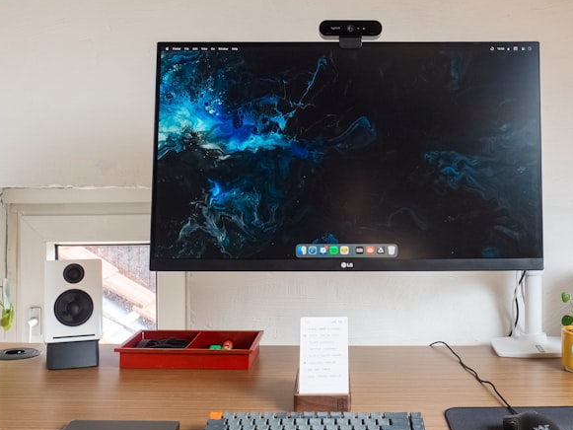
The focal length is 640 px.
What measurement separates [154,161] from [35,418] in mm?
467

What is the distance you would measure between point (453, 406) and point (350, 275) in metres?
0.53

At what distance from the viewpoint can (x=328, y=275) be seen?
1.46 m

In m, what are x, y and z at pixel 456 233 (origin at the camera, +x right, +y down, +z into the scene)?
(0.31, 0.03, 1.15)

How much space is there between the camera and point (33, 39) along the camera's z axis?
4.86 ft

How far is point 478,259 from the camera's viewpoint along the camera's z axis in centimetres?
115

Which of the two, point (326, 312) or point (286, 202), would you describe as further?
point (326, 312)

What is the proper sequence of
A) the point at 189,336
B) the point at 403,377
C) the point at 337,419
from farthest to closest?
the point at 189,336 > the point at 403,377 > the point at 337,419

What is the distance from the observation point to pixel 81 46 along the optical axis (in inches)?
58.0

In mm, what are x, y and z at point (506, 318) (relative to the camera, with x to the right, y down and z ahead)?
(494, 232, 1425)

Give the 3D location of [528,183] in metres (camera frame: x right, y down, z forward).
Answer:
(0.43, -0.06, 1.14)

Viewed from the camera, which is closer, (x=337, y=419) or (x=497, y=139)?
(x=337, y=419)

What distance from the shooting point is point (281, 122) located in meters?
1.16

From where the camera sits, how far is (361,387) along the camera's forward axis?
3.51 feet

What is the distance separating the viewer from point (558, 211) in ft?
4.66

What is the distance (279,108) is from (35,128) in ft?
2.11

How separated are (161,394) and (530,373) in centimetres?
65

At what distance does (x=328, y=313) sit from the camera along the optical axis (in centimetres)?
146

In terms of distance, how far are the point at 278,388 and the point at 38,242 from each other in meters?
0.79

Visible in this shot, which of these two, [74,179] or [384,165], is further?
[74,179]

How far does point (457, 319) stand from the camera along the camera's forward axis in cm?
143

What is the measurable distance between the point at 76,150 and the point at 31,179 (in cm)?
12

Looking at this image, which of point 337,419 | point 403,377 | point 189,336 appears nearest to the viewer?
point 337,419
